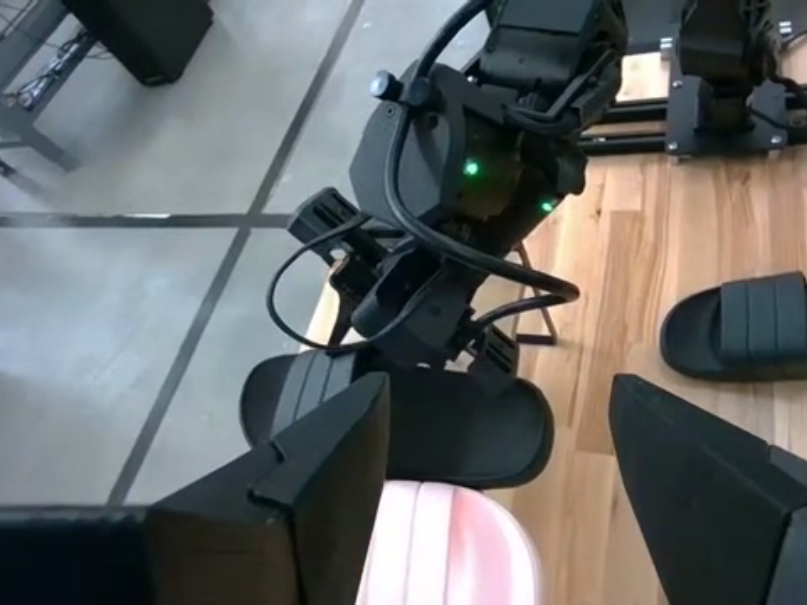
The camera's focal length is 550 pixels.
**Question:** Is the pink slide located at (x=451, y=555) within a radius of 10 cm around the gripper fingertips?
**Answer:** no

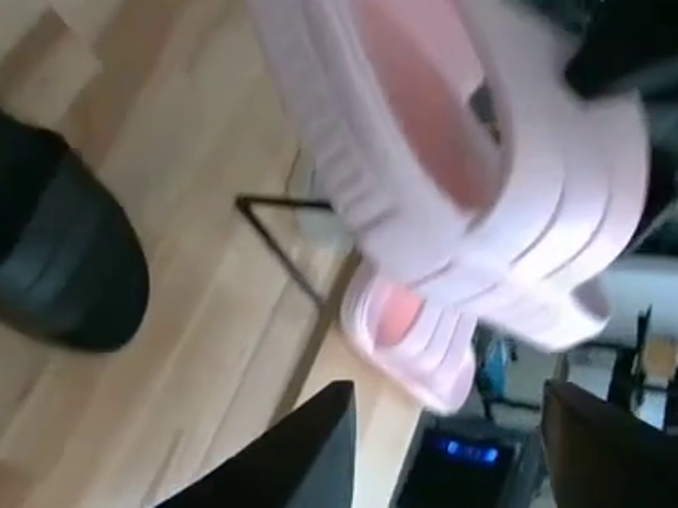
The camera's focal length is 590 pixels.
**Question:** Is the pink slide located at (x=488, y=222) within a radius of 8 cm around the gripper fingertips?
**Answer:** yes

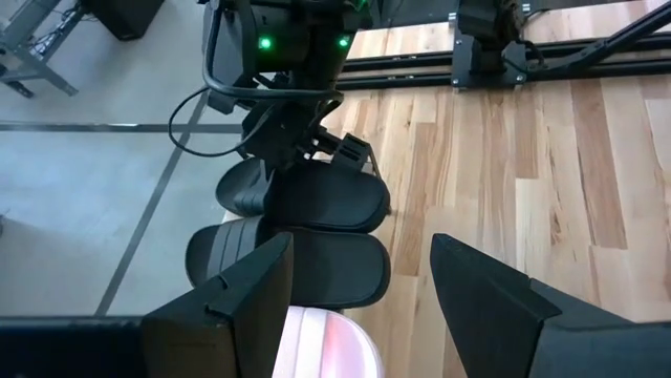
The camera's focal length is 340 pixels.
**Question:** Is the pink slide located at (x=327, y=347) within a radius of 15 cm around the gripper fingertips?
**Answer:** no

